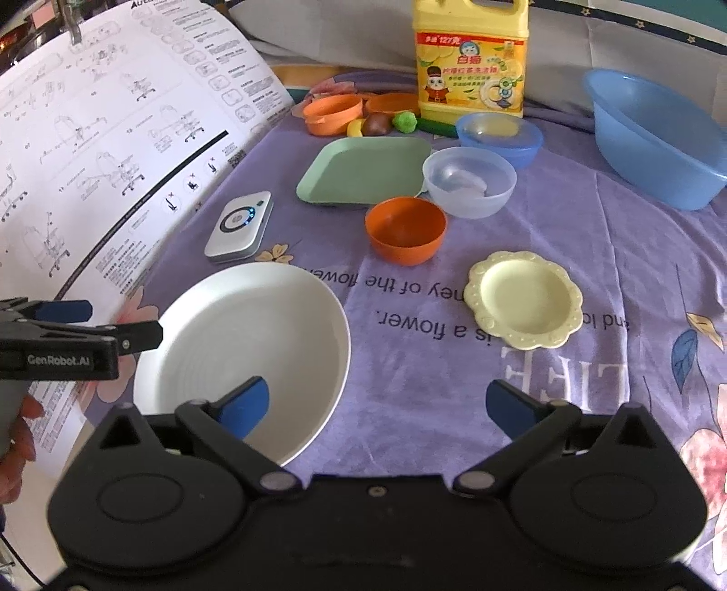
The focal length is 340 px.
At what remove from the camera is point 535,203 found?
317 millimetres

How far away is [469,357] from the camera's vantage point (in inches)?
8.91

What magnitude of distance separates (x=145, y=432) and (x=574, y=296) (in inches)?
10.93

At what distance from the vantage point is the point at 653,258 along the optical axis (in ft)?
0.836

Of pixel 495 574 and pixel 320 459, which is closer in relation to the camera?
pixel 495 574

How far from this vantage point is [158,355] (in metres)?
0.245

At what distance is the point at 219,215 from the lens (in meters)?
0.372

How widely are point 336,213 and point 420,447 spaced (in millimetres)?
243

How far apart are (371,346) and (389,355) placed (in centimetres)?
1.5

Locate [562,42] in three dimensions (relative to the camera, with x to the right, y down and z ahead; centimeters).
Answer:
(29.8, -41.1, 35.8)

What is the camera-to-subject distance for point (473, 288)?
0.828 ft

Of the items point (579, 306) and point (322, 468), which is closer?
point (322, 468)

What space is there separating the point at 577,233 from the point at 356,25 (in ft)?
1.604

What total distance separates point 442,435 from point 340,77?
1.979ft

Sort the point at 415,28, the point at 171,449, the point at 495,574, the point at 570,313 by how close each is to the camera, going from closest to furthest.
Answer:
1. the point at 495,574
2. the point at 171,449
3. the point at 570,313
4. the point at 415,28

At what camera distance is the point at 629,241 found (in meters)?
0.272

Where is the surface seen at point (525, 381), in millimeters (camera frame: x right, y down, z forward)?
(101, 56, 209)

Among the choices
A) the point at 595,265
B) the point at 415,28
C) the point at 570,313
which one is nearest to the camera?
the point at 570,313

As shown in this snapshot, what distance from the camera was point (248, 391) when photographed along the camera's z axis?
4.18 inches

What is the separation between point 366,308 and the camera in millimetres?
262

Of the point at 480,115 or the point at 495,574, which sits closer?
the point at 495,574

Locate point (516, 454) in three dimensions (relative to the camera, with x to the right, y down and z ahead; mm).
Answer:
(30, 33, 63)

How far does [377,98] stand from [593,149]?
34.9 centimetres
